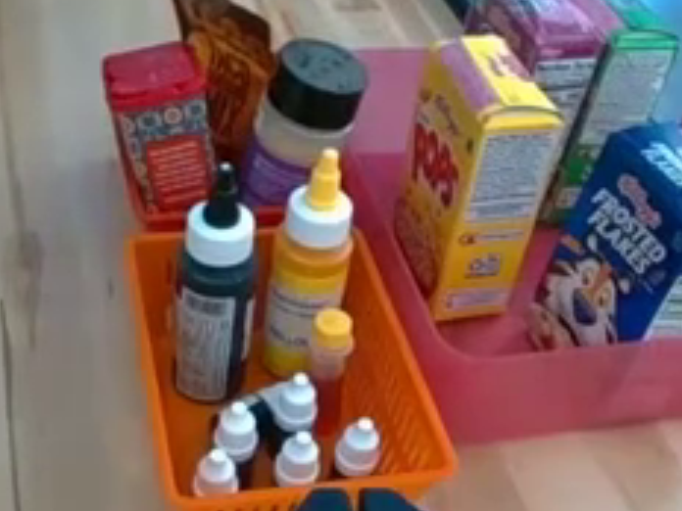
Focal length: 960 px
How wide does the hand have to open to take the jar at (318, 86)?
Options: 8.6 cm | 2.0 cm | 4.2 cm
4.2 cm
What would the jar at (318, 86) measure tip to tip?
Options: 5.5 cm | 7.8 cm
7.8 cm
Estimate the camera's range to the blue carton.
Options: 23.8 cm | 39.4 cm
39.4 cm
For this photo, is the pink tray or the brownish pack closer to the camera?
Options: the brownish pack | the pink tray
the pink tray
